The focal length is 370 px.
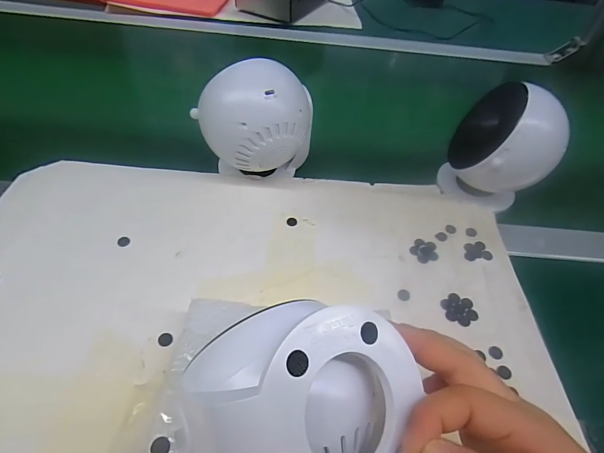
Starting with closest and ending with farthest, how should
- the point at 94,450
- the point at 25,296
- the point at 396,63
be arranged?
1. the point at 94,450
2. the point at 25,296
3. the point at 396,63

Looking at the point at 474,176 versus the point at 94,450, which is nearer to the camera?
the point at 94,450

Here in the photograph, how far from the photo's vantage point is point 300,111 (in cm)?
33.7

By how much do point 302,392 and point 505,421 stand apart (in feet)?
0.290

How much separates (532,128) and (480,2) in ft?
2.171

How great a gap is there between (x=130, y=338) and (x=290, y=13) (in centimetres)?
62.7

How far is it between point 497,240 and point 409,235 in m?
0.087

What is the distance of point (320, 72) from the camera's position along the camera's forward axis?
4.073ft

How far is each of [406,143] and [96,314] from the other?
1244 mm

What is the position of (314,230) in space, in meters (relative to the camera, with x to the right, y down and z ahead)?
(0.012, 0.004, 0.361)

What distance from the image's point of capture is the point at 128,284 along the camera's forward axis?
1.022 ft

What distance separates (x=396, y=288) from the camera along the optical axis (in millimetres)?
328

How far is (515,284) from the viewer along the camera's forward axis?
0.337 m

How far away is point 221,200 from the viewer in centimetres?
37.1

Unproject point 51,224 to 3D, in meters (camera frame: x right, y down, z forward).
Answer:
(-0.231, -0.002, 0.339)

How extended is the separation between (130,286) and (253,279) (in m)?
0.102

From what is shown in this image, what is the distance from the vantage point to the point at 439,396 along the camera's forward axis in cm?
16.3

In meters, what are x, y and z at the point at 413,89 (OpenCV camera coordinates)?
(0.380, -0.466, 1.234)

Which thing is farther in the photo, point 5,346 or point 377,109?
point 377,109

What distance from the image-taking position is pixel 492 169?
0.342 m

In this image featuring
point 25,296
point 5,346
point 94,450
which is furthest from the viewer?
point 25,296

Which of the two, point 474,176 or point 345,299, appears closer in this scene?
point 345,299

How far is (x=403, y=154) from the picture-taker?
53.99 inches
